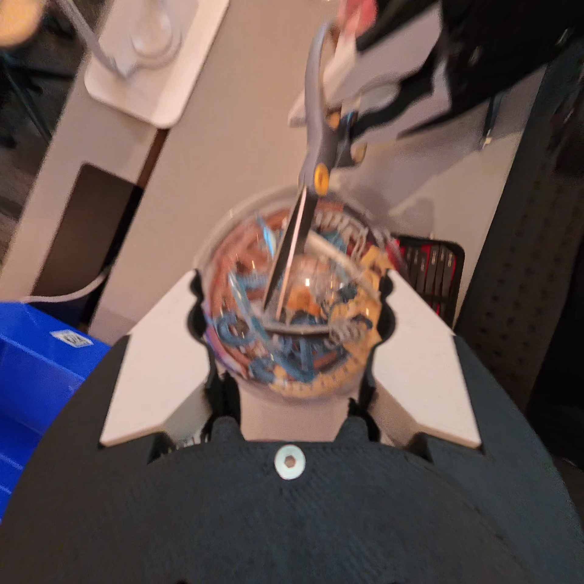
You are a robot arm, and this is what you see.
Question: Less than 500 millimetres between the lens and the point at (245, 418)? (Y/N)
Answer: Y

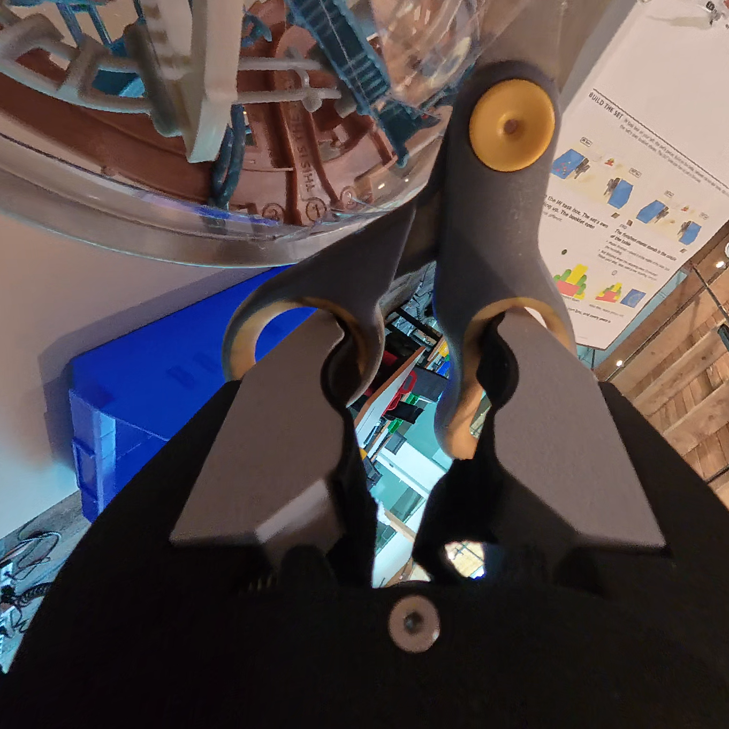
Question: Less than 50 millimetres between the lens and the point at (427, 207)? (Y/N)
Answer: N

